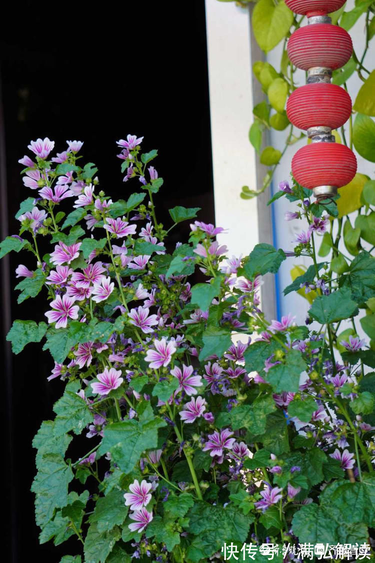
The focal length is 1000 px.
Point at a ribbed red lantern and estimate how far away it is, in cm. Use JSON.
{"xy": [320, 46], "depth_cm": 128.3}
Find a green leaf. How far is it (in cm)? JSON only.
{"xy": [50, 487], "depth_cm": 118.1}
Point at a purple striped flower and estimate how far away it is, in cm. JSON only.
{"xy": [62, 311], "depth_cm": 117.6}
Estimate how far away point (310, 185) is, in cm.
127.7
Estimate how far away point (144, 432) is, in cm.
107.5
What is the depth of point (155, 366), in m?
1.107
